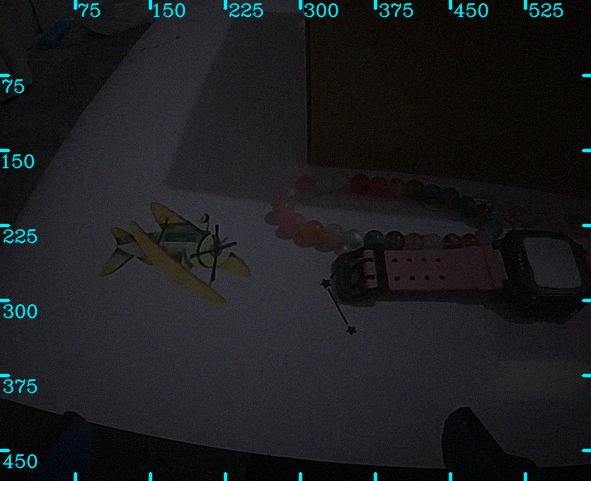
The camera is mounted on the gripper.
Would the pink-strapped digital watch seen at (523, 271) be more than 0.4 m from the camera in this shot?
No
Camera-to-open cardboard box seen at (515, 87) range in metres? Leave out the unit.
0.175
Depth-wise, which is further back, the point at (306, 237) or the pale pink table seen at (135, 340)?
point at (306, 237)
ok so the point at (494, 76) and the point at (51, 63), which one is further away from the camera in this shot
point at (51, 63)
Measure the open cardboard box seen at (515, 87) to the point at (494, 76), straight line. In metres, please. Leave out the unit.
0.012
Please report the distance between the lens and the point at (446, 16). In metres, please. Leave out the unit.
0.154
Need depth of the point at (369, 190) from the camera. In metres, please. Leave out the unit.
0.217
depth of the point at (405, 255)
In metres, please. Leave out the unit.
0.187
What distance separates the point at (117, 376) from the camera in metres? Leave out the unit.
0.162
